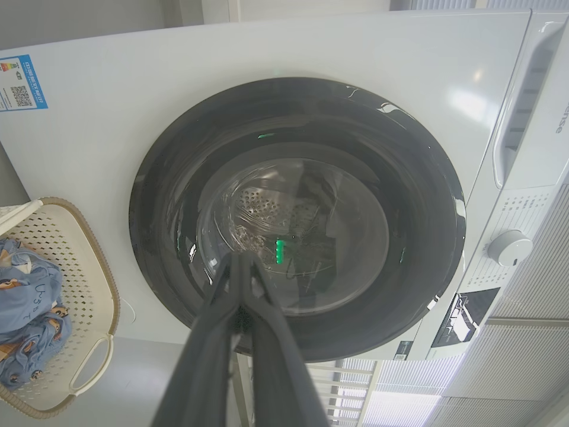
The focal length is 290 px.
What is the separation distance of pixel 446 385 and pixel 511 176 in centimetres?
212.6

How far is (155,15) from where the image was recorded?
29.29 inches

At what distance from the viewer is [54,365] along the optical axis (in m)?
0.424

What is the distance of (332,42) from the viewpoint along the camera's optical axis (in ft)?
1.010

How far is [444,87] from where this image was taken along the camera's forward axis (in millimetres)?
335

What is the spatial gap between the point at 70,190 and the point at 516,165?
0.609 metres

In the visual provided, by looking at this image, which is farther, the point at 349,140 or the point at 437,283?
the point at 437,283

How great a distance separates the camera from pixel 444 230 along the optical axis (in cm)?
39.3

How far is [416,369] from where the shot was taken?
193.2 centimetres

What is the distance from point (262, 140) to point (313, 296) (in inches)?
11.70

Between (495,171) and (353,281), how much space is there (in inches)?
9.58

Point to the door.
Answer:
(166, 237)

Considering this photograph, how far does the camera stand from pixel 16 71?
0.317 m

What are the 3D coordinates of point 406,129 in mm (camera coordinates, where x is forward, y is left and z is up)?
(332, -130, 91)

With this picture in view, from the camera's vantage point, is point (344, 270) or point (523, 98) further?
point (344, 270)

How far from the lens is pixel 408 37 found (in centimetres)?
30.8

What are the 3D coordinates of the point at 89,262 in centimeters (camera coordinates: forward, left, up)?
(46.3, 33.0, -8.4)

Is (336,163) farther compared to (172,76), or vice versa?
(336,163)
